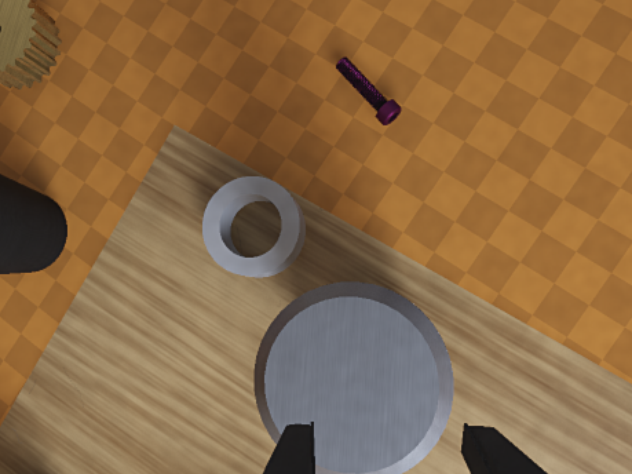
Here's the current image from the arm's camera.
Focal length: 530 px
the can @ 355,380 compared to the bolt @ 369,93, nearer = The can
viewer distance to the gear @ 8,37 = 11 inches
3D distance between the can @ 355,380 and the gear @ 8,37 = 11 inches
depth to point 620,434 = 10 inches
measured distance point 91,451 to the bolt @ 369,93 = 9 inches
